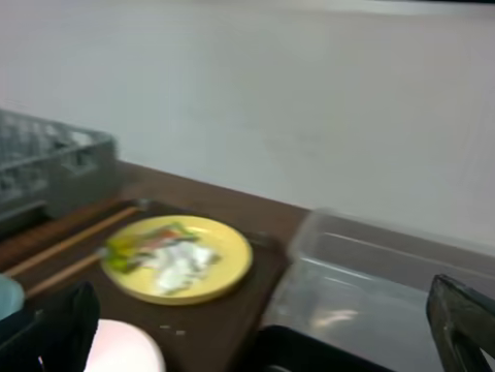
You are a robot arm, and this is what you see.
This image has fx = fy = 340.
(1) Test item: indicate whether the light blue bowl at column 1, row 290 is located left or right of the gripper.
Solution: left
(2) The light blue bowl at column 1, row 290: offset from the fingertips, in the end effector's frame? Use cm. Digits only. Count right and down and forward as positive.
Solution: (-24, 15, 16)
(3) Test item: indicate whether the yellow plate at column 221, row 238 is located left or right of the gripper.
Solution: left
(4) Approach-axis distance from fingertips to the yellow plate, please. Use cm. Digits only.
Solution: 34
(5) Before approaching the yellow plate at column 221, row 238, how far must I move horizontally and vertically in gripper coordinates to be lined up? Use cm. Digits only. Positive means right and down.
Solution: (-5, 20)
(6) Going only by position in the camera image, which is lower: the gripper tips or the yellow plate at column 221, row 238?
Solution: the gripper tips
